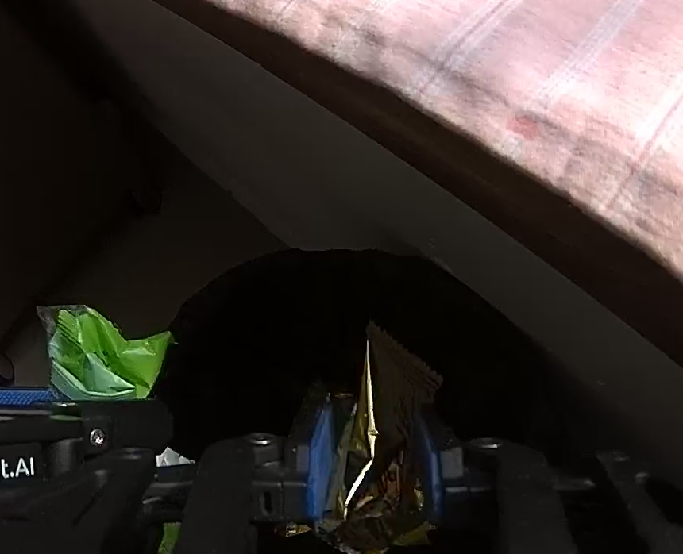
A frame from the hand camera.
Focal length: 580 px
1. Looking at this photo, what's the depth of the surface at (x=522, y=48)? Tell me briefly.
The depth of the surface at (x=522, y=48) is 111 mm.
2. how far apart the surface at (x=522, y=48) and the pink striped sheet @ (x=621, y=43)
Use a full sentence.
As the crow flies, the surface at (x=522, y=48) to the pink striped sheet @ (x=621, y=43) is 21 mm.
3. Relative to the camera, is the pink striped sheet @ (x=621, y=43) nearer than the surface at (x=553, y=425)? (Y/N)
Y.
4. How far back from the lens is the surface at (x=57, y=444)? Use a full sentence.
Seen from the camera, the surface at (x=57, y=444) lies at a depth of 126 mm.
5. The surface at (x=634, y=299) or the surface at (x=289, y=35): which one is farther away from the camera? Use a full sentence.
Of the two, the surface at (x=634, y=299) and the surface at (x=289, y=35), the farther is the surface at (x=289, y=35).
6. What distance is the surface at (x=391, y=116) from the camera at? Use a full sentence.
The surface at (x=391, y=116) lies at roughly 125 mm from the camera.
